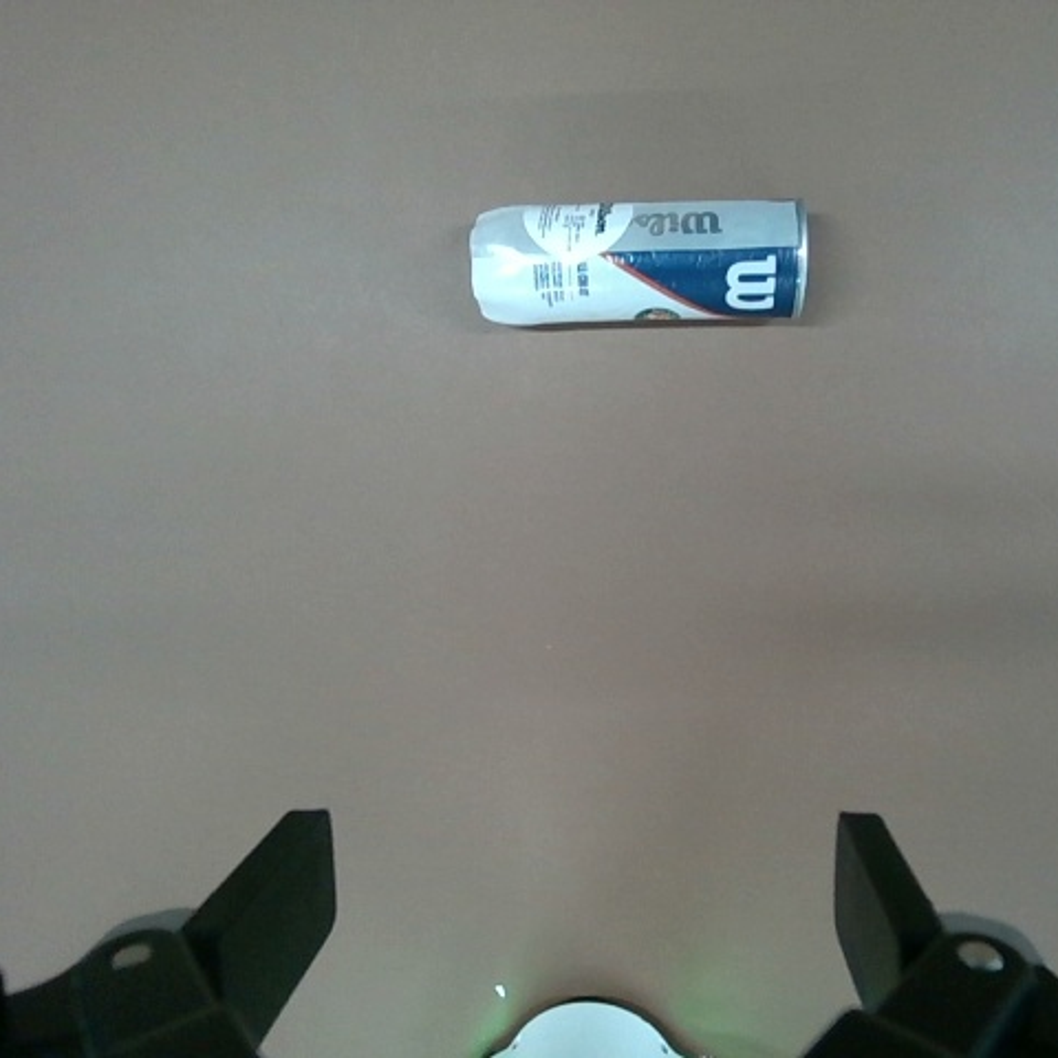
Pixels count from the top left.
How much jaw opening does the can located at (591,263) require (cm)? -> 7.1
